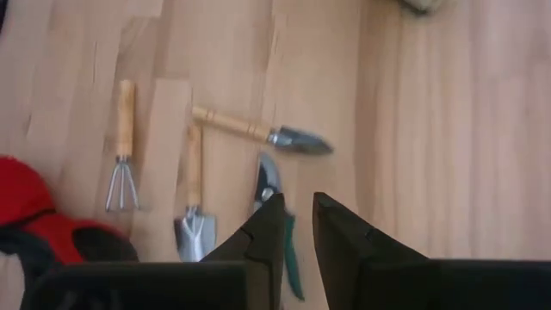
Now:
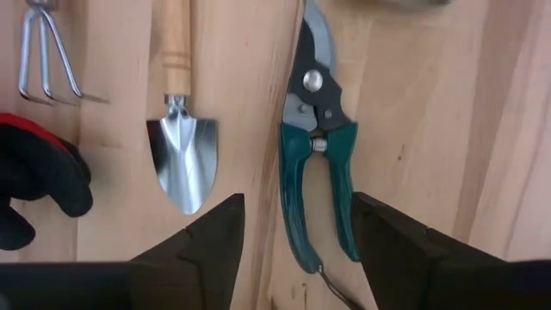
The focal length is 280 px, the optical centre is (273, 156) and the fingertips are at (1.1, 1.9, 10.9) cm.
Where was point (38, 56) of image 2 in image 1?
[118, 189]
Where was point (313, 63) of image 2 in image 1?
[267, 185]
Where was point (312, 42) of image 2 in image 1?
[266, 174]
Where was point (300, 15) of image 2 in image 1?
[259, 160]
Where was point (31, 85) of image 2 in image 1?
[112, 204]
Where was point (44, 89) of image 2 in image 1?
[120, 207]
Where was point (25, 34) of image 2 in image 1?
[113, 178]
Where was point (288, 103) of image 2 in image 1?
[255, 207]
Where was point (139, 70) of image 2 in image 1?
[170, 191]
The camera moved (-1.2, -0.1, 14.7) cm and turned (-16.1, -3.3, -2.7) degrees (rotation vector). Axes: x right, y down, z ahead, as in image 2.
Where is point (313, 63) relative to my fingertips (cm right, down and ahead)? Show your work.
In image 1: (267, 185)
Lens distortion: small
Without the rotation = (267, 185) rotated by (16.1, 3.3, 2.7) degrees = (284, 106)
Disparity in y = 106 − 63 = 43 px
Pixels from centre = 106 − 156 = -50 px
Depth = (focal length × move down − pixels from centre × move ahead) / disparity = (280 × (-0.1) − (-50) × 14.7) / 43 = (-28 − (-735)) / 43 = 707 / 43 = 16.4 cm
Right of the camera = (x − centre x) × depth / focal length = (313 − 273) × 16.4 / 280 = 2.3 cm
Down from the camera = (y − centre y) × depth / focal length = (63 − 156) × 16.4 / 280 = -5.4 cm
Offset = (right, down, depth) − fingertips = (2.3, -5.4, 16.4) − (1.1, 1.9, 10.9) = (1.2, -7.3, 5.5) cm
Is that point where the fingertips would close? no
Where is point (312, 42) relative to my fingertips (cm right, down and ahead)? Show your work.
In image 1: (266, 174)
Lens distortion: small
Without the rotation = (266, 174) rotated by (16.1, 3.3, 2.7) degrees = (283, 94)
Disparity in y = 94 − 42 = 52 px
Pixels from centre = 94 − 156 = -62 px
Depth = (focal length × move down − pixels from centre × move ahead) / disparity = (280 × (-0.1) − (-62) × 14.7) / 52 = (-28 − (-911.4)) / 52 = 883.4 / 52 = 17.0 cm
Right of the camera = (x − centre x) × depth / focal length = (312 − 273) × 17.0 / 280 = 2.4 cm
Down from the camera = (y − centre y) × depth / focal length = (42 − 156) × 17.0 / 280 = -6.9 cm
Offset = (right, down, depth) − fingertips = (2.4, -6.9, 17.0) − (1.1, 1.9, 10.9) = (1.3, -8.8, 6.1) cm
Is that point where the fingertips would close? no
